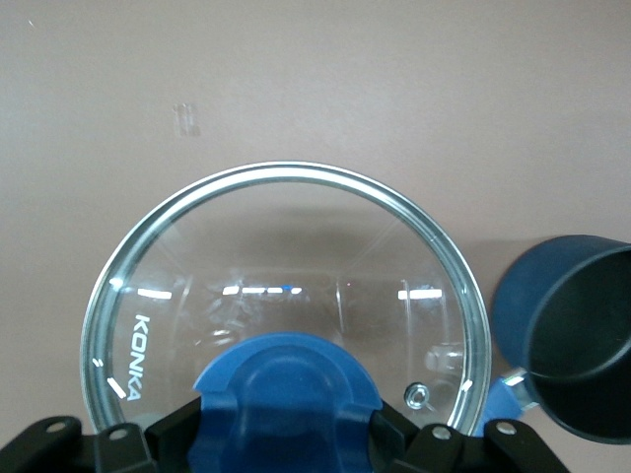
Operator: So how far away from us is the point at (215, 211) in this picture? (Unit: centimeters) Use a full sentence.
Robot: The distance between the lens and the point at (215, 211) is 34.5 cm.
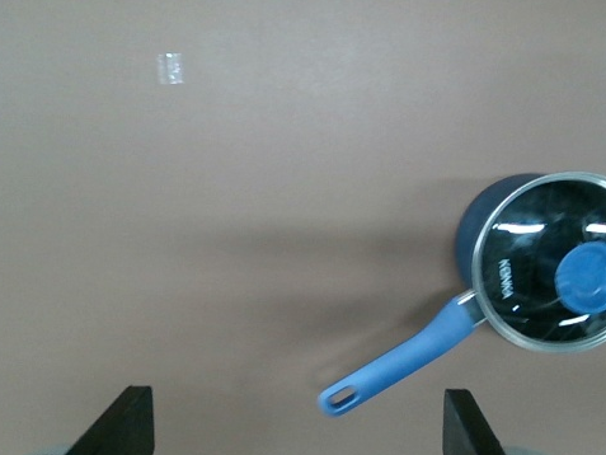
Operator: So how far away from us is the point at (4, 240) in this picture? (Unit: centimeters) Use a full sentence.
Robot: The distance between the lens and the point at (4, 240) is 54.2 cm.
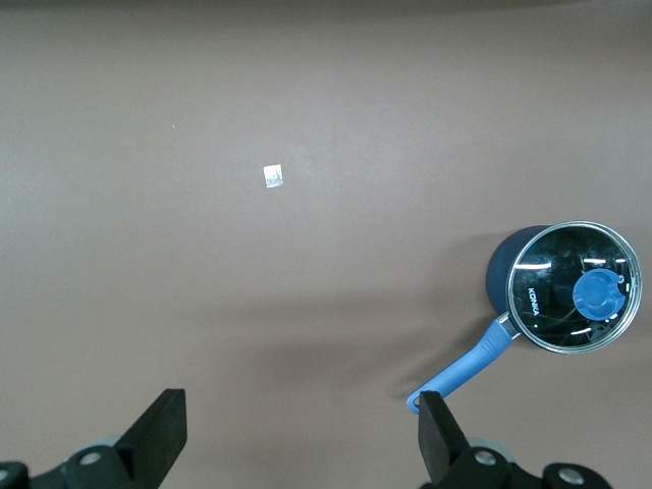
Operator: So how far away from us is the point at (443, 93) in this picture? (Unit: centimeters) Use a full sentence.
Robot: The distance between the lens and the point at (443, 93) is 56.1 cm.
